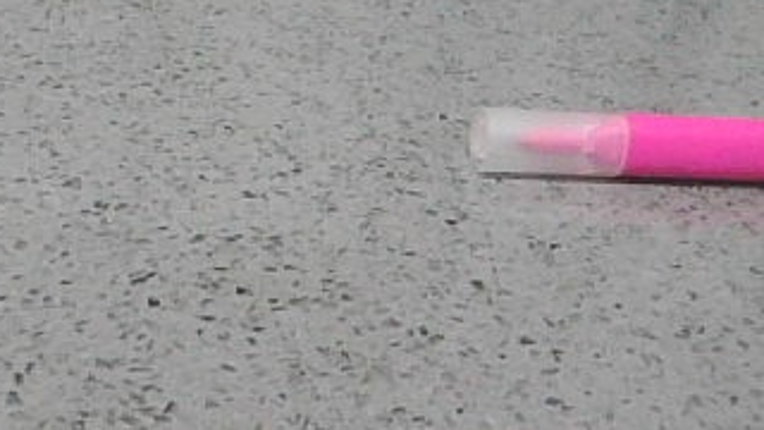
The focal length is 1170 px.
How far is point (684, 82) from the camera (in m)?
0.346
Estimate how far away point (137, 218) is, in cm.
24.3
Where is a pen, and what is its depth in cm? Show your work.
Location: (724, 146)
Endpoints: (721, 183), (723, 116)
Span in pixels = sqrt((723 - 721)^2 + (183 - 116)^2) = 67 px
Actual span ≈ 1.7 cm
Distance from the camera = focal length * actual span / span in pixels = 1170 * 1.7 / 67 = 29.7 cm
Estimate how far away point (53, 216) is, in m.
0.238
